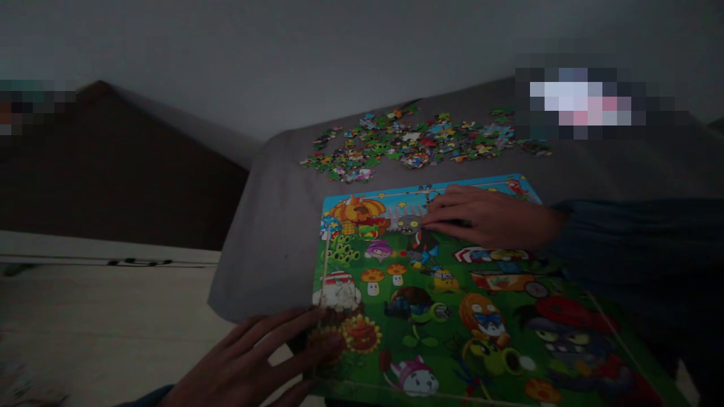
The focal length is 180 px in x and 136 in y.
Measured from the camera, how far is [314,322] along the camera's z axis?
21.1cm

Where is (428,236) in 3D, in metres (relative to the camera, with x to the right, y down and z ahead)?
(0.080, 0.057, 0.238)

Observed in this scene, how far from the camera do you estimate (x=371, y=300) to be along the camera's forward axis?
21.3 centimetres

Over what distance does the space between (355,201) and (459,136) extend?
230 millimetres

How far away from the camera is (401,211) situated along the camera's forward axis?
268mm

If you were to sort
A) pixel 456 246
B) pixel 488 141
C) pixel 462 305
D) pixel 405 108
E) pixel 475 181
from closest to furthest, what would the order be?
1. pixel 462 305
2. pixel 456 246
3. pixel 475 181
4. pixel 488 141
5. pixel 405 108

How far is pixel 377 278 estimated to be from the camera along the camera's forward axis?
22.5 centimetres

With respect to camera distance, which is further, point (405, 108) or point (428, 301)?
point (405, 108)

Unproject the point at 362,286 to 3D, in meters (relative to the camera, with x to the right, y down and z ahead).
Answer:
(-0.006, 0.136, 0.224)

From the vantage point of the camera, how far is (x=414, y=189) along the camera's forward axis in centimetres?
28.2

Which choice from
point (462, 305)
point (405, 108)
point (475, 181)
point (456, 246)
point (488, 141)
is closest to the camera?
point (462, 305)

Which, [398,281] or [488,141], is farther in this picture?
[488,141]

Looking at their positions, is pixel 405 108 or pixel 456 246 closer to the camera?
pixel 456 246

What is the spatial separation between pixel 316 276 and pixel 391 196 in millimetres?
187

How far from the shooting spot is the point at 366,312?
207 millimetres

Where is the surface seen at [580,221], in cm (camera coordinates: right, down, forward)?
(16.9, 1.8, 14.4)

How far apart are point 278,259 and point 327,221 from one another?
0.339ft

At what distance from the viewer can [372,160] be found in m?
0.341

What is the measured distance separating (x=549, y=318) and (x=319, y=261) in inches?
9.97

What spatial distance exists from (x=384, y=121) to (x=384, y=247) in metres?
0.339

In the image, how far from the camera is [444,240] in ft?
0.760

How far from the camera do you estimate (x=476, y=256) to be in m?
0.212

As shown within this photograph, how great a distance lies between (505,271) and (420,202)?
0.142m
